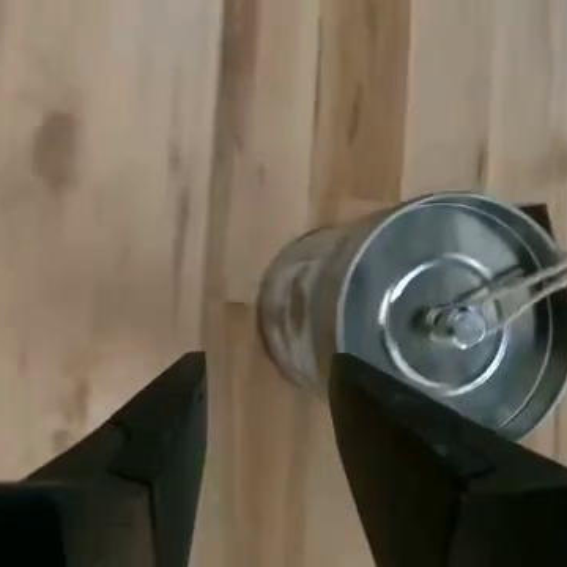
To point right at the squat silver holder near (426, 307), I need to shift 4.4 centimetres right and 0.1 centimetres up.
